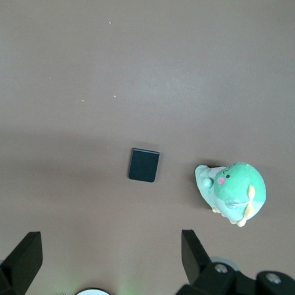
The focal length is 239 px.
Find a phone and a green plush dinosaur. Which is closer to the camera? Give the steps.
Phone: pixel (144, 164), depth ≈ 63.2 cm
Green plush dinosaur: pixel (232, 191), depth ≈ 48.1 cm
Depths: 48.1 < 63.2
Answer: green plush dinosaur
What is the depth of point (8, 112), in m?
0.616
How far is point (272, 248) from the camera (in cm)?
68.0
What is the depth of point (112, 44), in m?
0.586
